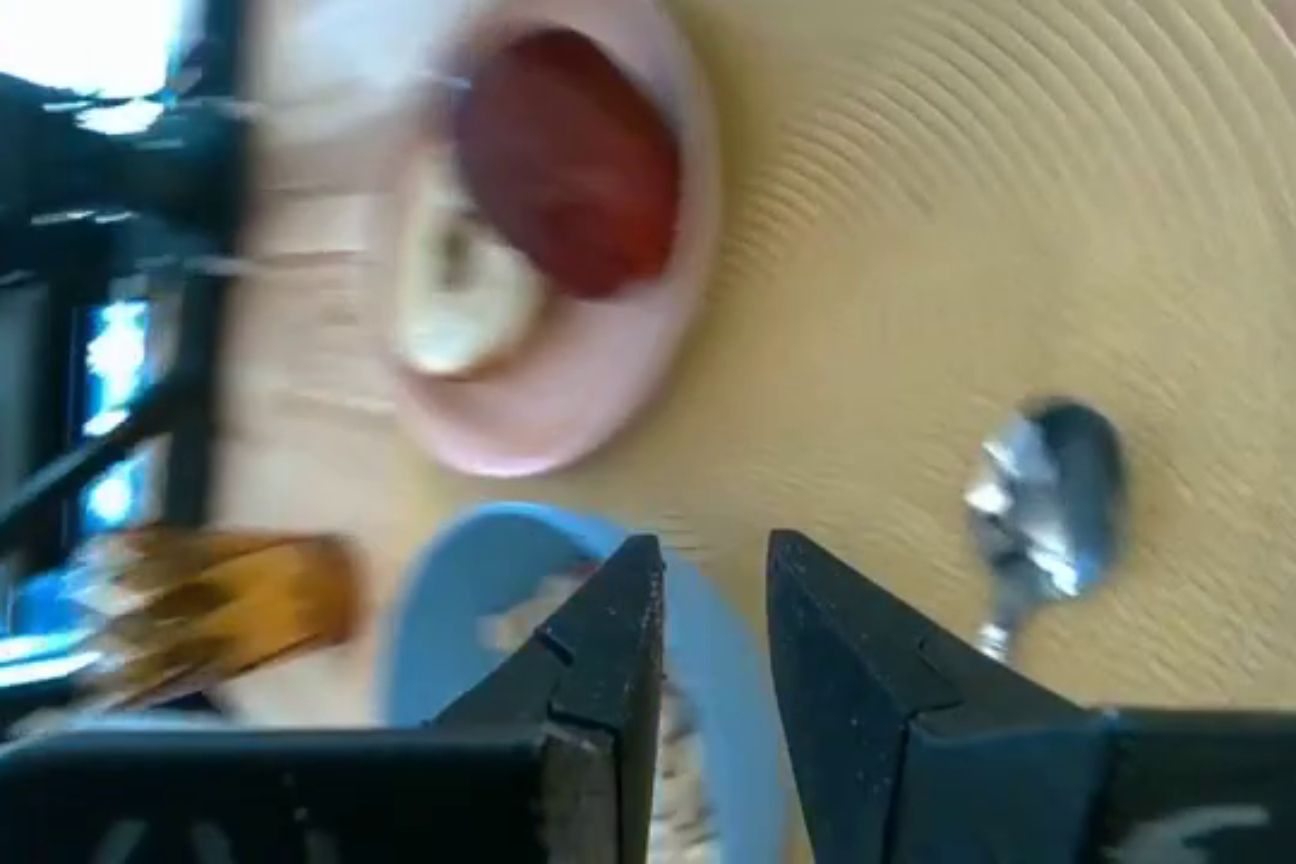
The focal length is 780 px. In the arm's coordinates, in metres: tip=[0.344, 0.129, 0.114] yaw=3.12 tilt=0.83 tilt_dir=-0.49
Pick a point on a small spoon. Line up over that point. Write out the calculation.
Small spoon: pixel (1047, 490)
Spot straight below the gripper: (1016, 504)
Offset right in the picture ≈ 0.008 m
Offset up in the picture ≈ 0.004 m
Picture right, in the arm's axes = (cos(yaw), sin(yaw)) = (cos(3.12), sin(3.12)) = (-1.000, 0.022)
Picture up, in the arm's axes = (-sin(yaw), cos(yaw)) = (-0.022, -1.000)
Move = offset right * picture right + offset up * picture up = 0.008 * (-1.000, 0.022) + 0.004 * (-0.022, -1.000) = (-0.008, -0.004) m
New position = tip + move = (0.344, 0.129) + (-0.008, -0.004) = (0.336, 0.125) m
Length of the move = sqrt((-0.008)^2 + (-0.004)^2) = 0.009 m
Lined up to begin with (within 0.02 m)? 0.009 < 0.02, so yes
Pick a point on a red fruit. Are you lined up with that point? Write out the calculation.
Red fruit: pixel (562, 135)
Spot straight below the gripper: (1016, 504)
Offset right in the picture ≈ -0.109 m
Offset up in the picture ≈ 0.105 m
Picture right, in the arm's axes = (cos(yaw), sin(yaw)) = (cos(3.12), sin(3.12)) = (-1.000, 0.022)
Picture up, in the arm's axes = (-sin(yaw), cos(yaw)) = (-0.022, -1.000)
Move = offset right * picture right + offset up * picture up = -0.109 * (-1.000, 0.022) + 0.105 * (-0.022, -1.000) = (0.107, -0.107) m
New position = tip + move = (0.344, 0.129) + (0.107, -0.107) = (0.451, 0.022) m
Length of the move = sqrt(0.107^2 + (-0.107)^2) = 0.151 m
Lined up (within 0.02 m)? 0.151 >= 0.02, so no
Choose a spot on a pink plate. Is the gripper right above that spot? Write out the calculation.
Pink plate: pixel (510, 423)
Spot straight below the gripper: (1016, 504)
Offset right in the picture ≈ -0.194 m
Offset up in the picture ≈ 0.019 m
Picture right, in the arm's axes = (cos(yaw), sin(yaw)) = (cos(3.12), sin(3.12)) = (-1.000, 0.022)
Picture up, in the arm's axes = (-sin(yaw), cos(yaw)) = (-0.022, -1.000)
Move = offset right * picture right + offset up * picture up = -0.194 * (-1.000, 0.022) + 0.019 * (-0.022, -1.000) = (0.194, -0.023) m
New position = tip + move = (0.344, 0.129) + (0.194, -0.023) = (0.538, 0.106) m
Length of the move = sqrt(0.194^2 + (-0.023)^2) = 0.195 m
Lined up (within 0.02 m)? 0.195 >= 0.02, so no
